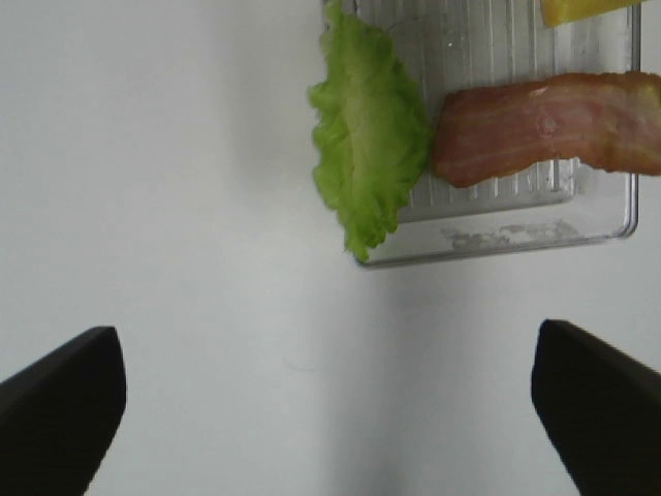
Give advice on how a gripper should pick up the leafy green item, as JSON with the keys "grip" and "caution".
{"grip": "close the jaws gently across its narrow width, near the middle", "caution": "use light force so the frilly leaf isn't crushed or torn"}
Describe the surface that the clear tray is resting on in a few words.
A plain, pale white-grey surface
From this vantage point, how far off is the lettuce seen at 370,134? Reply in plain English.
Estimated at 0.248 m.
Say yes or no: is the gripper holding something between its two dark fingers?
No, nothing is between them.
